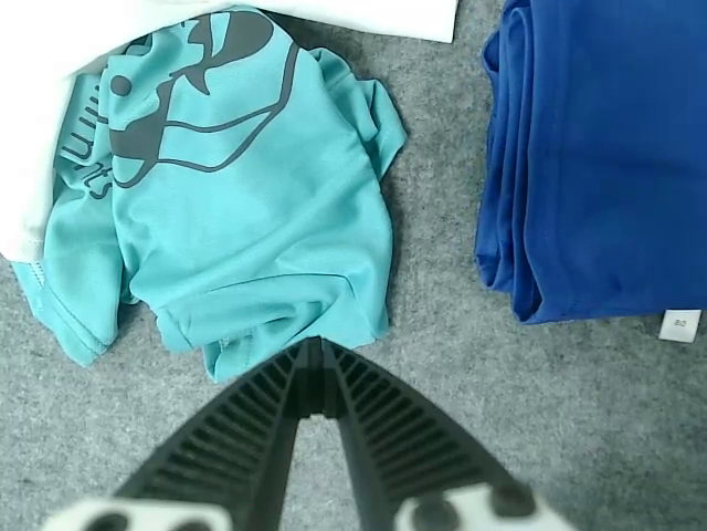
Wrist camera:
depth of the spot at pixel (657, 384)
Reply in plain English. From where the picture was taken, the spot at pixel (657, 384) is about 24.7 centimetres away.
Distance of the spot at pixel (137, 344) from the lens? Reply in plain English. The camera sees the spot at pixel (137, 344) at a depth of 29.4 centimetres.
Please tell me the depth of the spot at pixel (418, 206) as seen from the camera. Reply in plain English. In camera coordinates, the spot at pixel (418, 206) has a depth of 26.2 centimetres.
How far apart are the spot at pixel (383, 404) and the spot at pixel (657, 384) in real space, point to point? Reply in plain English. The actual distance between the spot at pixel (383, 404) and the spot at pixel (657, 384) is close to 20.6 centimetres.
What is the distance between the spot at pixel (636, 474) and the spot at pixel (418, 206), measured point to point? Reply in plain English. The vector from the spot at pixel (636, 474) to the spot at pixel (418, 206) has a length of 17.3 centimetres.
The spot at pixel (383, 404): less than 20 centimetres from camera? Yes.
